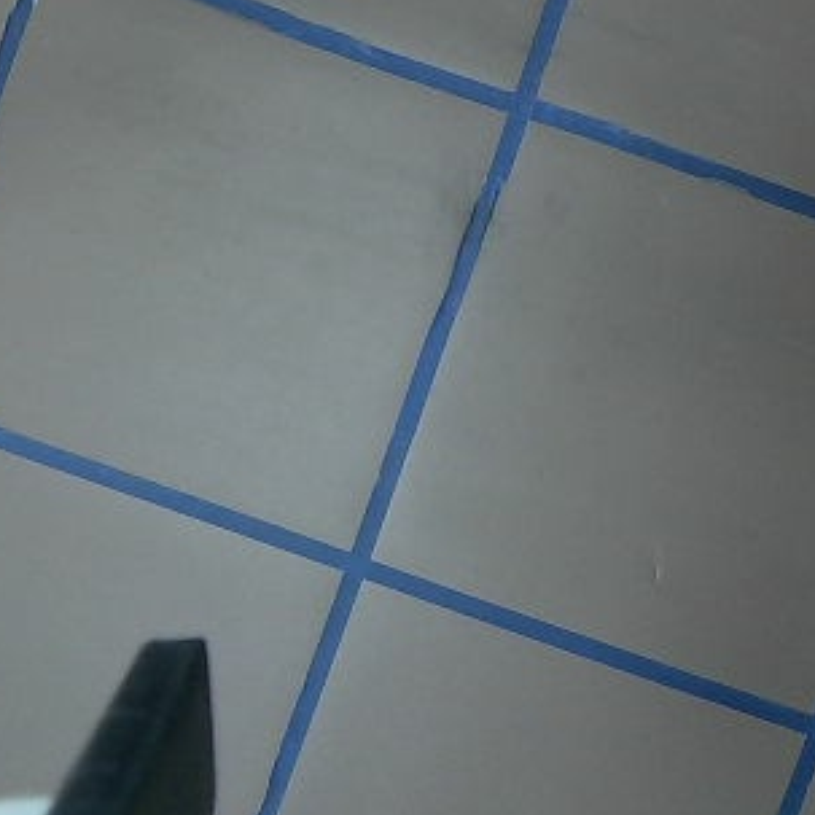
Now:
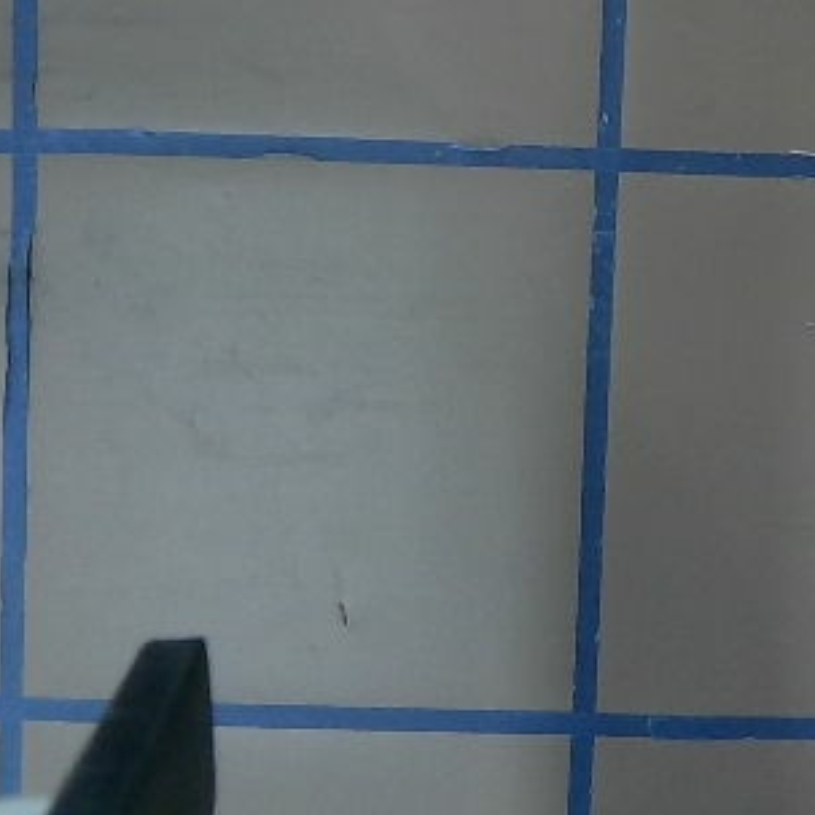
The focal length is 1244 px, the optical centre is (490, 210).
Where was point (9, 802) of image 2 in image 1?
[328, 642]
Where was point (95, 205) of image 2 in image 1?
[561, 176]
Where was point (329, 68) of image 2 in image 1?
[788, 125]
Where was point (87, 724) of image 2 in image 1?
[413, 598]
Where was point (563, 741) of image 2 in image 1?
[799, 737]
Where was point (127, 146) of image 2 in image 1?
[603, 136]
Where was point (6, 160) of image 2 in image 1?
[502, 116]
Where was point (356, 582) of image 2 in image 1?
[672, 552]
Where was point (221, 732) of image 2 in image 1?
[521, 640]
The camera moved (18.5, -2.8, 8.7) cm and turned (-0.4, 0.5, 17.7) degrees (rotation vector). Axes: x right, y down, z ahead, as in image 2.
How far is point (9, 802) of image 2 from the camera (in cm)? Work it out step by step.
In image 1: (328, 642)
Lens distortion: small
With the camera's turn undone = (328, 642) rotated by (0.4, -0.5, -17.7) degrees = (455, 663)
Shift in x = 455 - 9 = 446 px
Pixels from centre = 455 - 490 = -35 px
Depth = (focal length · move right - pixels from centre · move ahead) / shift = (1244 · 18.5 - (-35) · 8.7) / 446 = (23014 - (-304.5)) / 446 = 23318.5 / 446 = 52.3 cm
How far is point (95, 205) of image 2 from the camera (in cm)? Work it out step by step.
In image 1: (561, 176)
Lens distortion: small
With the camera's turn undone = (561, 176) rotated by (0.4, -0.5, -17.7) degrees = (535, 149)
Shift in x = 535 - 95 = 440 px
Pixels from centre = 535 - 490 = 45 px
Depth = (focal length · move right - pixels from centre · move ahead) / shift = (1244 · 18.5 - 45 · 8.7) / 440 = (23014 - 391.5) / 440 = 22622.5 / 440 = 51.4 cm
